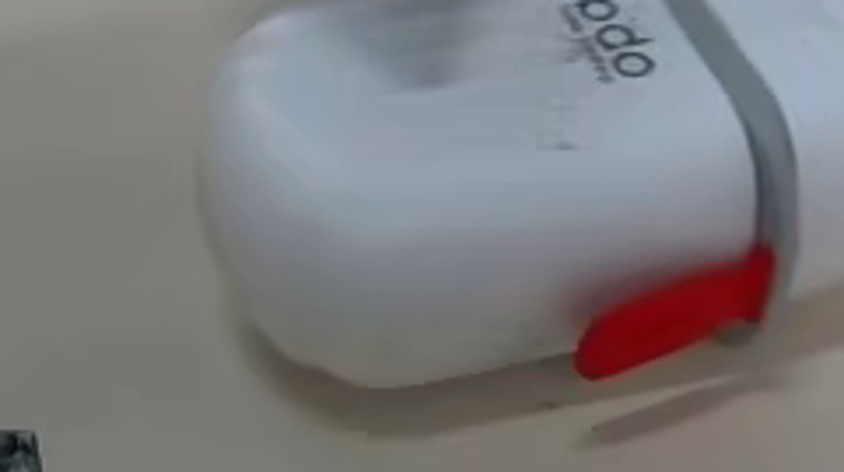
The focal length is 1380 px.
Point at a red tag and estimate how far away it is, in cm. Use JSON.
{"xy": [705, 302], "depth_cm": 19.8}
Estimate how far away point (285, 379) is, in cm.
21.7
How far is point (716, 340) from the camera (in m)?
0.22
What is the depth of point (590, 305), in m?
0.20
